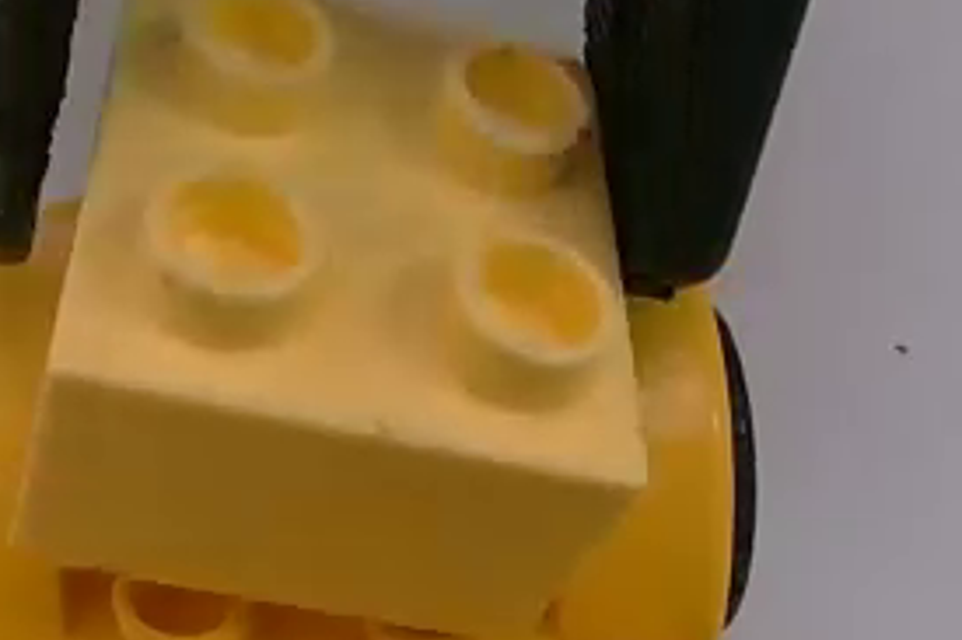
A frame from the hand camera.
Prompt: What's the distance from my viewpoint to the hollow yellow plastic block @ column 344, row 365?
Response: Maybe 73mm.

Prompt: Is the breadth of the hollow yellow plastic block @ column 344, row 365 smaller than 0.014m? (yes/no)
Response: no

